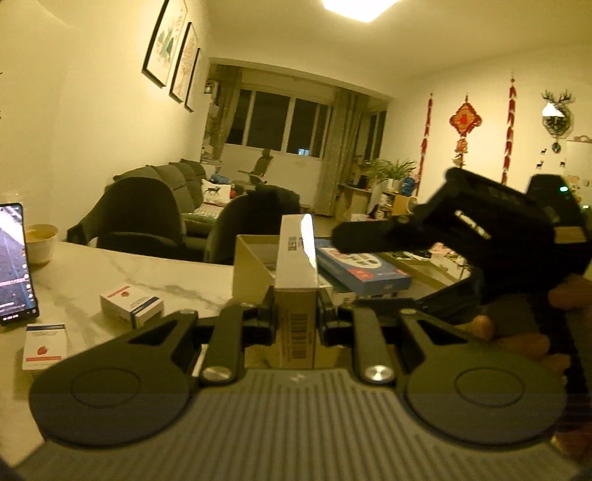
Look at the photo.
distance camera the tall yellow-and-white carton at (298, 259)
Report lengths in metres.
Roughly 0.13 meters
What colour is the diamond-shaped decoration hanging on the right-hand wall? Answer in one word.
Red
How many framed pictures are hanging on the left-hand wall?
Three framed pictures
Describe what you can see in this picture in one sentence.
A gripper holds an upright carton over a pale marbled table with small boxes and a phone on it, with a living room with a sofa and windows in the background.
